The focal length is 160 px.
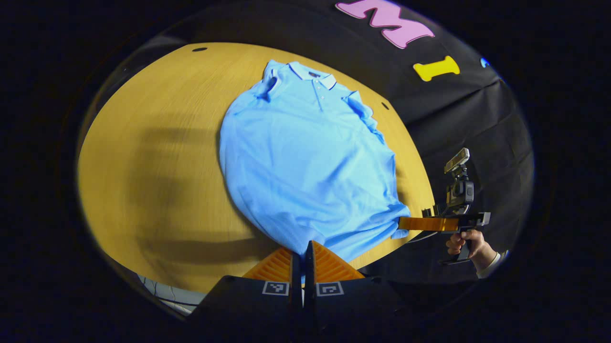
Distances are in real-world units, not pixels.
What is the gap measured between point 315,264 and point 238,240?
86 mm

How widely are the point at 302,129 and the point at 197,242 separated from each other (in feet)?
0.748

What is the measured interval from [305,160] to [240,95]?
15.6 centimetres

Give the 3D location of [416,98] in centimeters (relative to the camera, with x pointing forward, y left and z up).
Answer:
(64.3, -65.6, 52.4)

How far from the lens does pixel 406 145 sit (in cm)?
54.6

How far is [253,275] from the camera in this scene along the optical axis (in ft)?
0.244

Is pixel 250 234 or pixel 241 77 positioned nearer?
pixel 250 234

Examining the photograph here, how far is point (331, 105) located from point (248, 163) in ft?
0.860

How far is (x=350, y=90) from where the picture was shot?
0.452 m

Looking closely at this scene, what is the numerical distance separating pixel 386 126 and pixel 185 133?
1.922 ft

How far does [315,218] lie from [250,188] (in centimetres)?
8.6

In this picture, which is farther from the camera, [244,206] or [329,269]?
[244,206]

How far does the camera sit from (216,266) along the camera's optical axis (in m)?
0.106

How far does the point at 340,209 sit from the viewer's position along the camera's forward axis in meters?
0.204

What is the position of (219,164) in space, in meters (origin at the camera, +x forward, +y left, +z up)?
(0.154, 0.101, 0.013)

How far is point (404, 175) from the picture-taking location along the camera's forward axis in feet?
1.317

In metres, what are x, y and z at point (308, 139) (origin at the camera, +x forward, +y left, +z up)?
(0.235, 0.000, 0.063)

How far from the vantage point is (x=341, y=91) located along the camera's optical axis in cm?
40.8

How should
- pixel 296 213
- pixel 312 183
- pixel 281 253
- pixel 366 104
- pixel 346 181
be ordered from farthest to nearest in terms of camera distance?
1. pixel 366 104
2. pixel 346 181
3. pixel 312 183
4. pixel 296 213
5. pixel 281 253

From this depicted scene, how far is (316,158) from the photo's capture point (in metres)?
0.226

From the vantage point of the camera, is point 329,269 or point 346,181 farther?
point 346,181

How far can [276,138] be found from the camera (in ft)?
0.668

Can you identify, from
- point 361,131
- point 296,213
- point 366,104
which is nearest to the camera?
point 296,213
